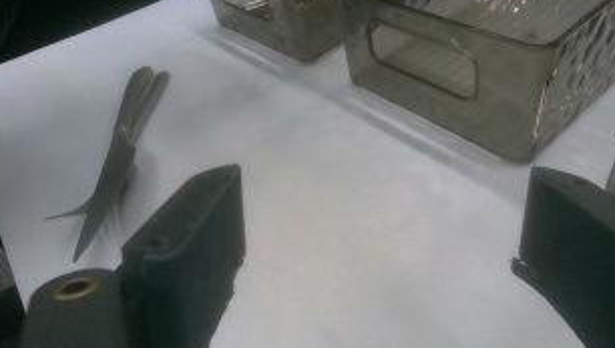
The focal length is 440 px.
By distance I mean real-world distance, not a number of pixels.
<question>Next, the distance between the point at x=324, y=167 and the point at x=79, y=155. Round it. Reply in plain English.</question>
<answer>Straight line: 19 centimetres.</answer>
<question>Next, the distance between the point at x=402, y=200 and the point at x=123, y=288. Round it. Reply in plain English.</question>
<answer>Straight line: 19 centimetres.</answer>
<question>Next, the distance between the point at x=609, y=344 and the point at x=218, y=27. Round it. Reply in plain English.</question>
<answer>Straight line: 44 centimetres.</answer>
<question>Along the viewing direction, how far away is the point at x=324, y=167? Round it. Reply in plain English.</question>
<answer>27 centimetres, roughly.</answer>
<question>What distance separates the point at x=609, y=344 from the camera? Round it. Reply in plain English.</question>
<answer>The depth is 7 centimetres.</answer>
<question>How far is the point at x=214, y=29 from me, looking through this camera? Round it. Reply in plain English.</question>
<answer>Close to 45 centimetres.</answer>
<question>From the camera's point of view, is the point at x=79, y=155 more than 40 centimetres away?</question>
<answer>No.</answer>
<question>Does the camera see the point at x=123, y=288 from a shorter distance than the point at x=402, y=200?</question>
<answer>Yes.</answer>
